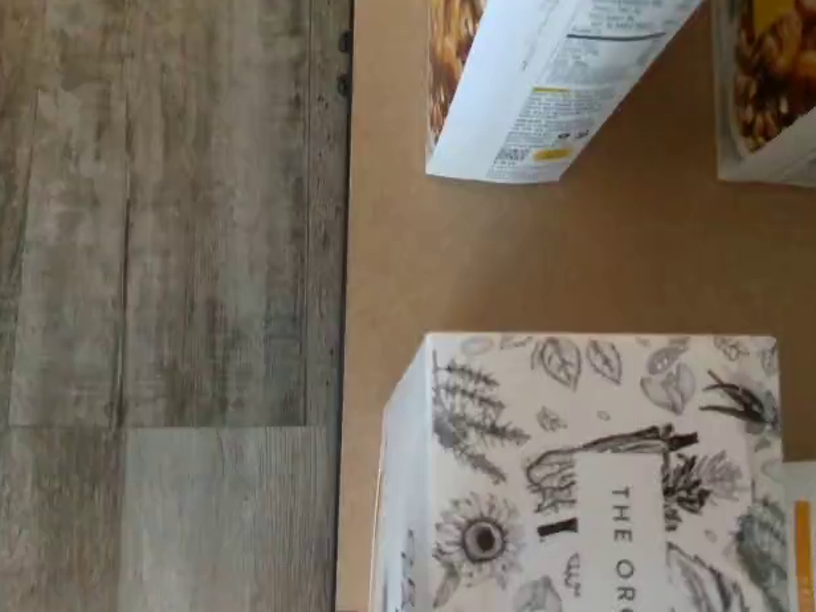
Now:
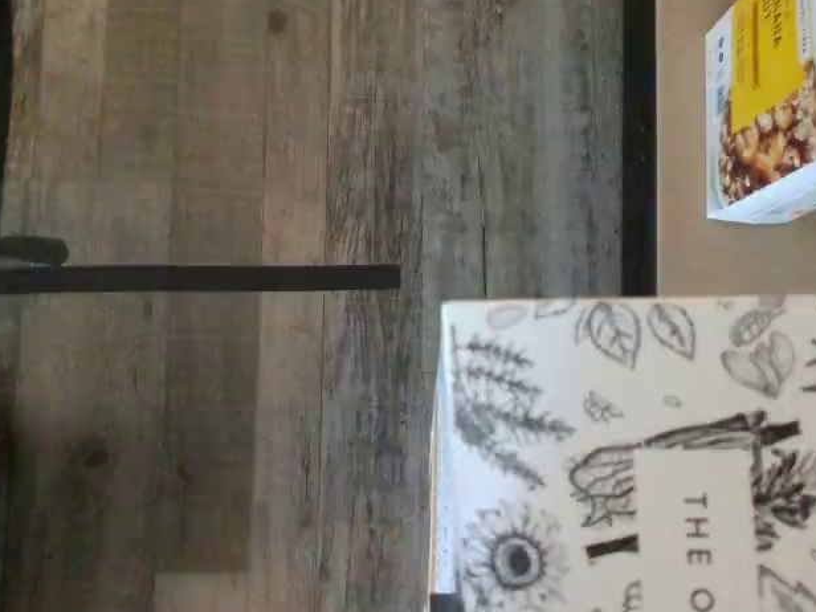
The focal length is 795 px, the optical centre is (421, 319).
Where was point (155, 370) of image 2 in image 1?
out of view
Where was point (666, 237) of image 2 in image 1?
[362, 203]
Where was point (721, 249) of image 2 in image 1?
[448, 223]
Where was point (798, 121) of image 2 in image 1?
out of view
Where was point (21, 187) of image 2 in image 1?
out of view
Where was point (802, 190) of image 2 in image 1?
[511, 93]
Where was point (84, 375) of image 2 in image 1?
out of view
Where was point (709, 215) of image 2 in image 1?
[428, 168]
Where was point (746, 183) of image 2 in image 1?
[442, 96]
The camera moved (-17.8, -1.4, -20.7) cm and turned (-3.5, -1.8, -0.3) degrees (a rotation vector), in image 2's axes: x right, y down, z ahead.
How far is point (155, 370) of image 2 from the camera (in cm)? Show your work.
In image 1: out of view, so can't triangulate
Depth ≈ 57.1 cm
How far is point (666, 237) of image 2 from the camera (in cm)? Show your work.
In image 1: (362, 203)
Lens distortion: small
Corrected for the turn = (362, 203) rotated by (3.5, 1.8, 0.3) degrees = (387, 153)
Parallax in x = 387 - 666 = -279 px
Pixels from centre = 387 - 421 = -34 px
Depth = (focal length · move right - pixels from centre · move ahead) / parallax = (795 · (-17.8) - (-34) · (-20.7)) / (-279) = (-14151 - 703.8) / (-279) = -14854.8 / (-279) = 53.2 cm
